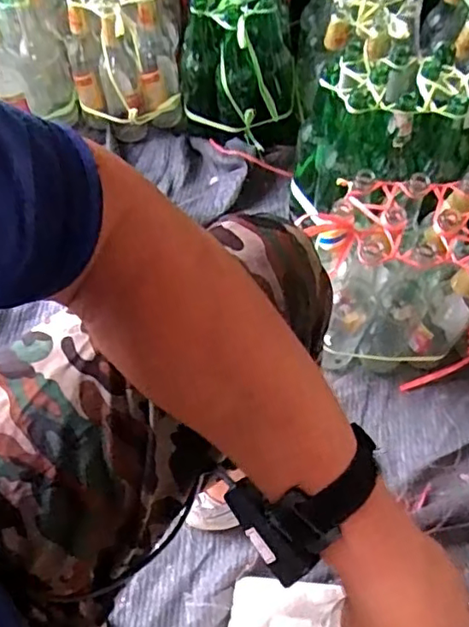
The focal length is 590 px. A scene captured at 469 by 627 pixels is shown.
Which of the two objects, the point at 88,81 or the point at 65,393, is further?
the point at 88,81

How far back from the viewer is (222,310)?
32.2cm

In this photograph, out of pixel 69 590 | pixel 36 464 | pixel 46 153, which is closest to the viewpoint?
pixel 46 153

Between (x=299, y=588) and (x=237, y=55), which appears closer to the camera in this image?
(x=299, y=588)

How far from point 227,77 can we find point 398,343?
54.2 cm

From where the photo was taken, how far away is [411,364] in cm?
93.5

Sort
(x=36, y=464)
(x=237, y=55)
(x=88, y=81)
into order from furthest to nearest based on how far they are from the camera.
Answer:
(x=88, y=81) → (x=237, y=55) → (x=36, y=464)

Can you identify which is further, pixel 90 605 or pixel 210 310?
pixel 90 605

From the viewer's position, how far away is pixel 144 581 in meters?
0.800

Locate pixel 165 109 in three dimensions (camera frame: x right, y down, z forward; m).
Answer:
(-0.135, -0.393, 1.164)

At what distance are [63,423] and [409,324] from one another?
0.592 meters

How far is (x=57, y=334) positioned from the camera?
41.8 centimetres

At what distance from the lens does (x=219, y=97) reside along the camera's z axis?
107.1cm

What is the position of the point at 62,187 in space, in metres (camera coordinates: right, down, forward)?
(-0.084, -0.061, 0.288)

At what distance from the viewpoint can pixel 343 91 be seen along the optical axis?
888 millimetres

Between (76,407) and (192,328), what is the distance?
128 mm

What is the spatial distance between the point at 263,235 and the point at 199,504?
47.8cm

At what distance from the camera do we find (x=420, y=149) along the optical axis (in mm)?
930

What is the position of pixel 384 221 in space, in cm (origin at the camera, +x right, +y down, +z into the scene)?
(19.8, -12.0, 79.5)

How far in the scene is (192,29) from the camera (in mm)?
1063

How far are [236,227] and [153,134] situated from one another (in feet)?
2.695

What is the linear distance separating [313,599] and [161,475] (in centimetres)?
34.6

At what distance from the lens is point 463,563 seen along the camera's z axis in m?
0.810
